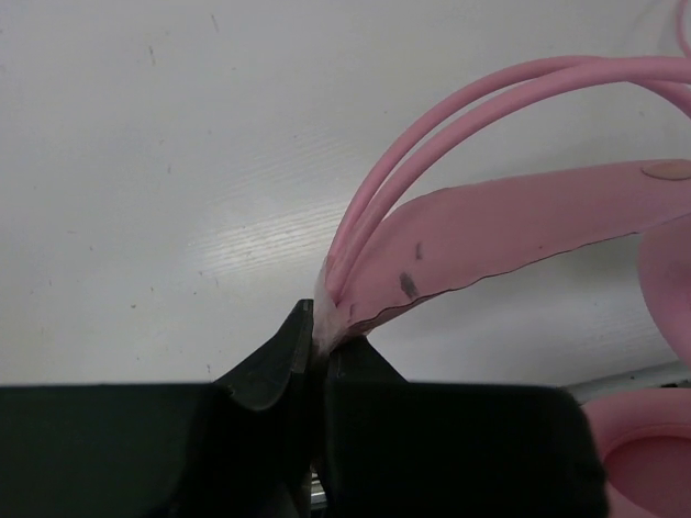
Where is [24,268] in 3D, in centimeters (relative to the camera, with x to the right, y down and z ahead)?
(-31.3, 0.9, 41.6)

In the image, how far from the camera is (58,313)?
1.358ft

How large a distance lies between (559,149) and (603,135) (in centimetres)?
3.4

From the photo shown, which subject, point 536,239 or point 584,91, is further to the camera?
point 584,91

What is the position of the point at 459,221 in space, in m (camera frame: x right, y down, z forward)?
(0.031, -0.010, 0.116)

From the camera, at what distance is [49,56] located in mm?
397

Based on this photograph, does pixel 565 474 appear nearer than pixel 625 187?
Yes

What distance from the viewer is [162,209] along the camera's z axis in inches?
15.42

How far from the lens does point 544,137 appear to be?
13.41 inches

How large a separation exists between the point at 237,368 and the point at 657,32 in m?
0.399

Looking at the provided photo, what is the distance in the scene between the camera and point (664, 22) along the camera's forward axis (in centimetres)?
32.3

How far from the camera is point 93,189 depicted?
40.0 centimetres

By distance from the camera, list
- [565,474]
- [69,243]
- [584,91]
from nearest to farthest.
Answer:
[565,474], [584,91], [69,243]

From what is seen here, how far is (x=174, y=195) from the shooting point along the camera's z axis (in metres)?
0.389

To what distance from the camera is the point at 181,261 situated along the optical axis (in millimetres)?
392

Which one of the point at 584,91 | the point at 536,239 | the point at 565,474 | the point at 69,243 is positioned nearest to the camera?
the point at 565,474

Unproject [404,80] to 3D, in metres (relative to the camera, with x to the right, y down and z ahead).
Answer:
(0.049, -0.146, 0.354)

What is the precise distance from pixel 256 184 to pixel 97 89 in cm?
17.6

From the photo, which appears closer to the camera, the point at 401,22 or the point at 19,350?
the point at 401,22

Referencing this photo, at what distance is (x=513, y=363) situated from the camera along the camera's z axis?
0.356 metres

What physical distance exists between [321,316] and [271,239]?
271 mm

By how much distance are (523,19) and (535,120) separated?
3.11 inches

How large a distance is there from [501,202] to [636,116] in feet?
0.967
